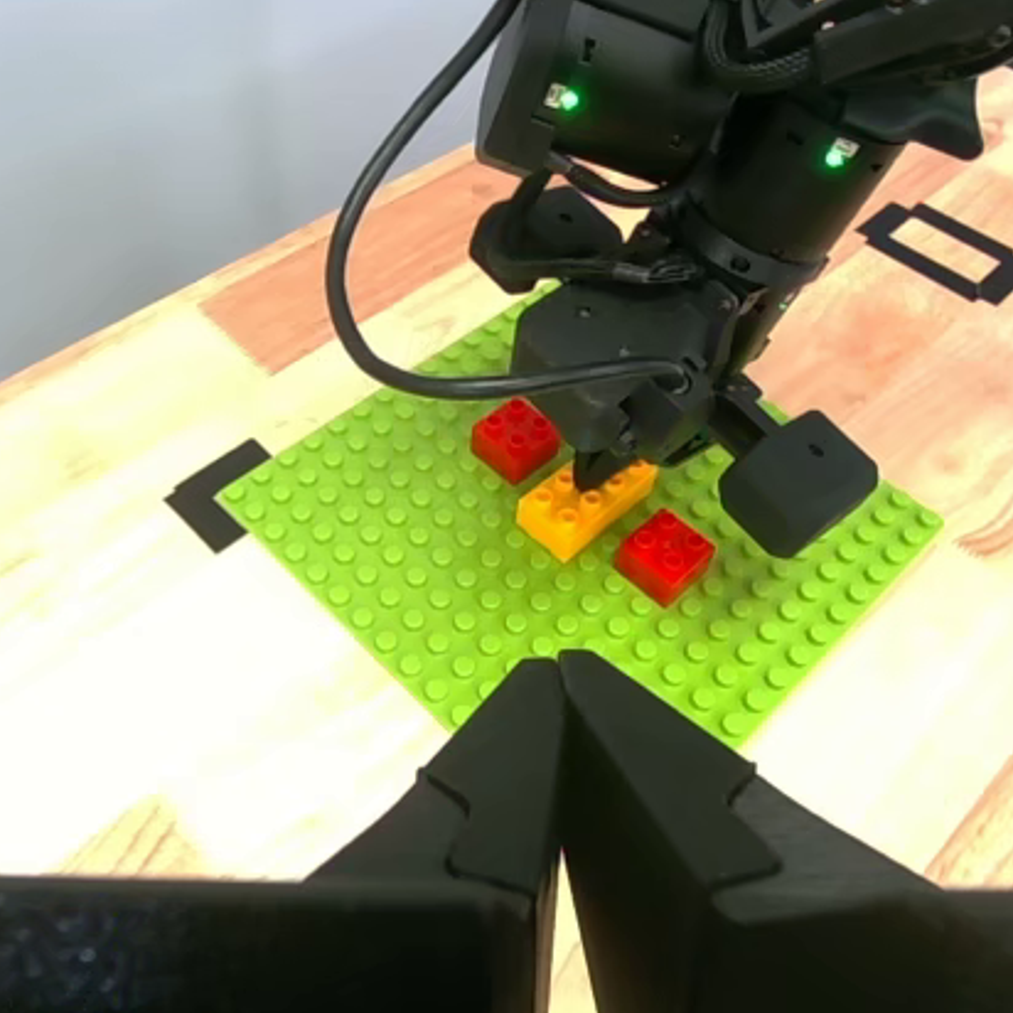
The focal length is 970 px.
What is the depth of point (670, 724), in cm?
8.4
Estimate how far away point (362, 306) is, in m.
0.559
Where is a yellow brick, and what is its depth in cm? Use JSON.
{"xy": [561, 517], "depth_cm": 43.9}
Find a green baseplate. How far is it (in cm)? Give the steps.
Position in the image: (382, 512)
Endpoints: (242, 522), (838, 638)
Apparent size = sqrt((838 - 242)**2 + (638 - 522)**2) = 607 px
Physical size ~ 27.8 cm
Distance = focal length * physical size / apparent size = 970 * 27.8 / 607 = 44.4 cm
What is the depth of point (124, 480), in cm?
47.5
